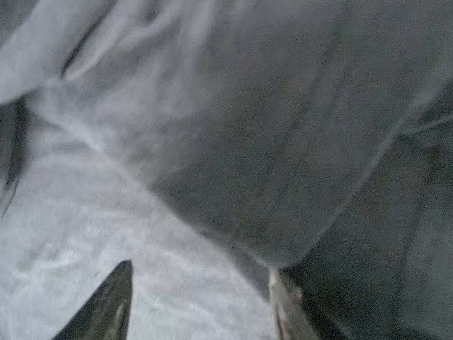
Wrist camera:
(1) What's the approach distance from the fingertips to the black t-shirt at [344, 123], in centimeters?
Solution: Close to 2.2 cm.
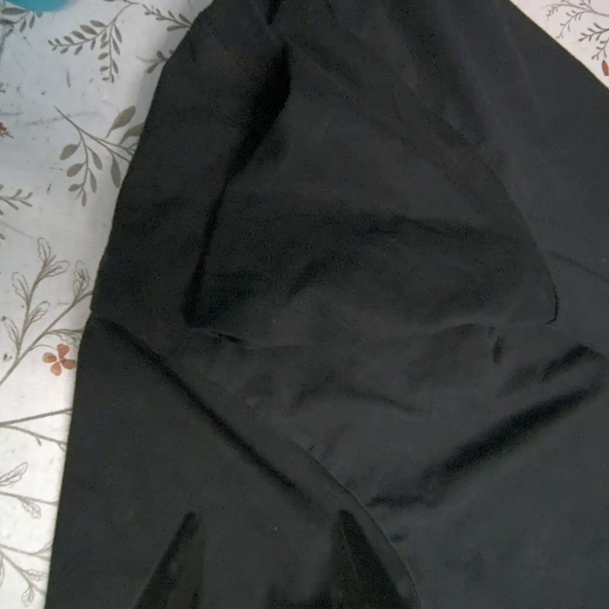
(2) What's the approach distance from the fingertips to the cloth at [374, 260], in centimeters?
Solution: Close to 11.2 cm.
